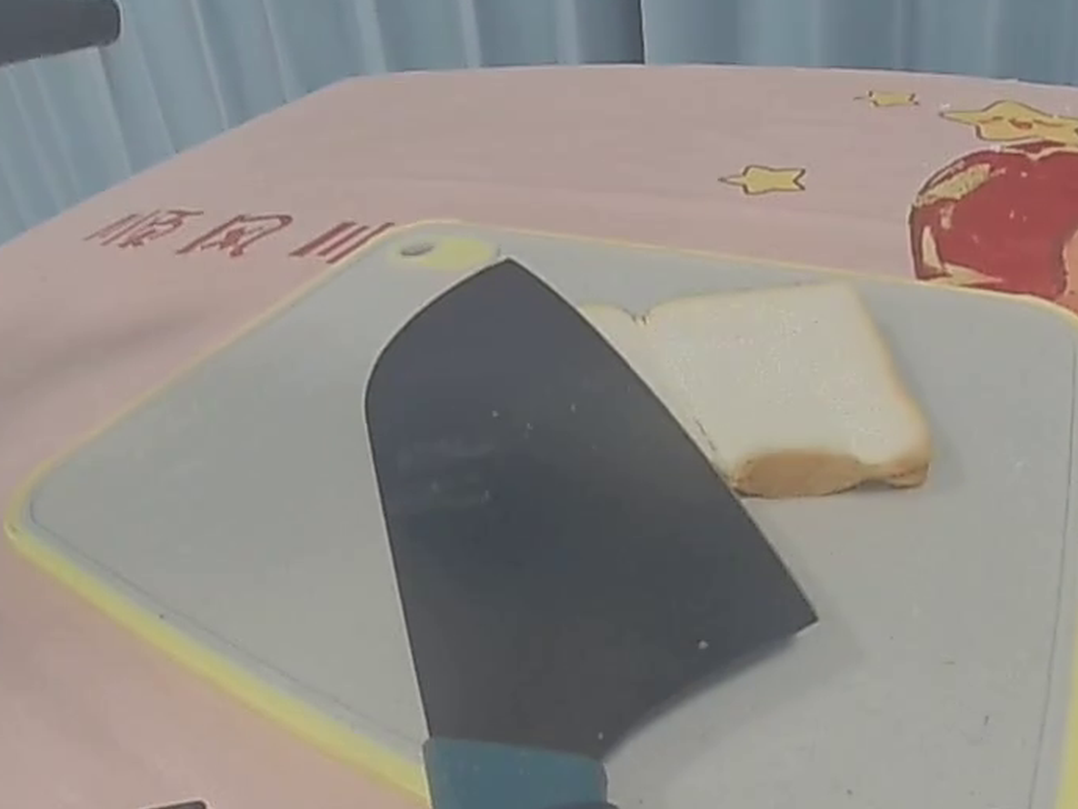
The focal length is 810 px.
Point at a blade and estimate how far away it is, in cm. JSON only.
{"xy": [578, 569], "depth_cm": 15.1}
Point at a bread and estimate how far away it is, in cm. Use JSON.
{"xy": [787, 386], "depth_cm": 18.7}
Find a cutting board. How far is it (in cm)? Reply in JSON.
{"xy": [809, 803], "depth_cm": 11.5}
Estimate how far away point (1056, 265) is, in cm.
25.4
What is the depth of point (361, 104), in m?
0.555
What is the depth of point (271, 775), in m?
0.128
